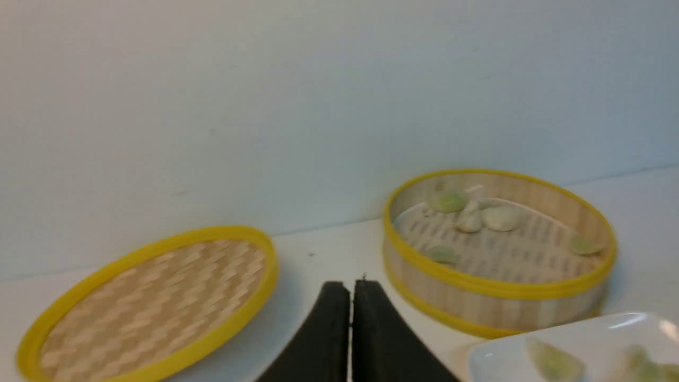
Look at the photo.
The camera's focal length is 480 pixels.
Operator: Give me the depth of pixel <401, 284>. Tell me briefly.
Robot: Around 21.3 inches.
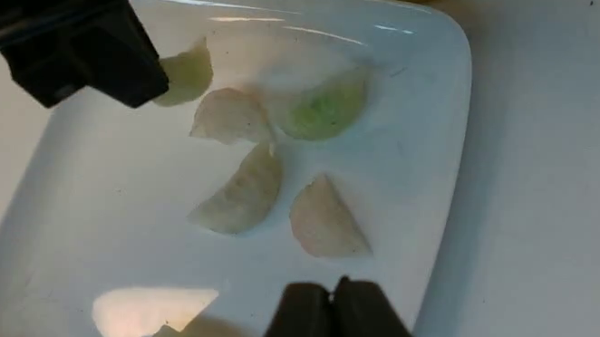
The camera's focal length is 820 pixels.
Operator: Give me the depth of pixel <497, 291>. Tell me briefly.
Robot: Around 14.9 inches.
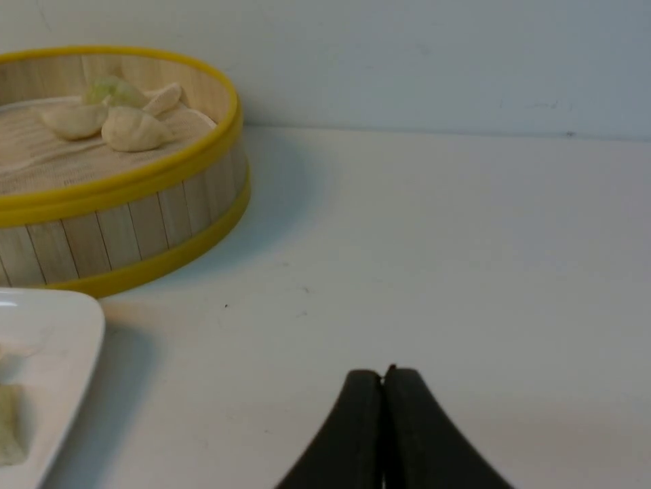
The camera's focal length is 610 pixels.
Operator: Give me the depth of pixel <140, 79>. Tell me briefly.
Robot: Around 21.2 inches.
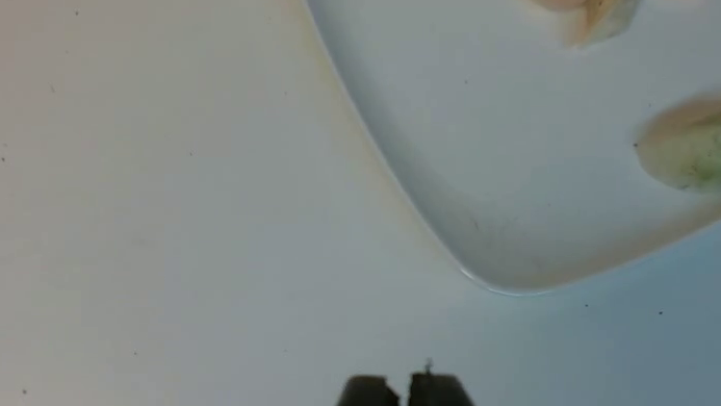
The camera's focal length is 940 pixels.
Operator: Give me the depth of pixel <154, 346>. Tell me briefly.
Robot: Around 14.9 inches.
